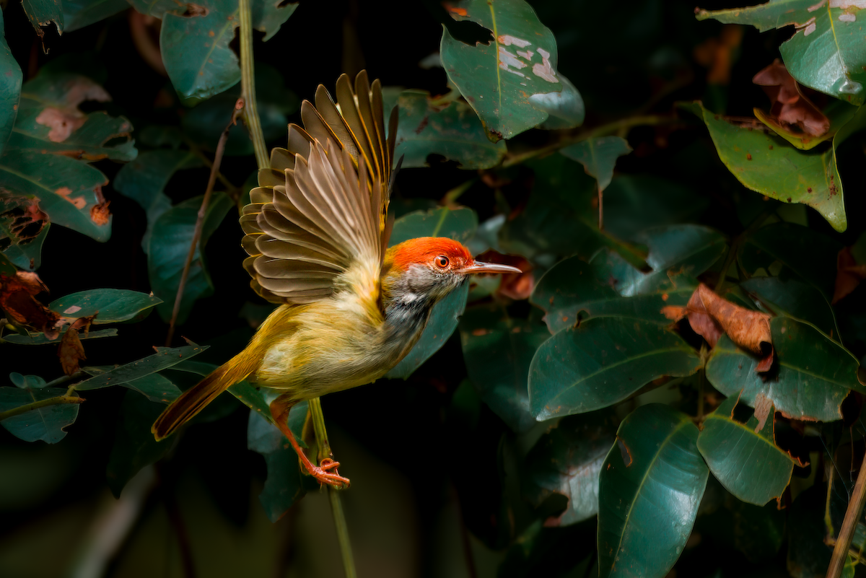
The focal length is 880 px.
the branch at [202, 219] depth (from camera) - 25.9 centimeters
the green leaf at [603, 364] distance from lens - 25.1 centimeters
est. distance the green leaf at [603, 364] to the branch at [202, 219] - 12.4 centimeters
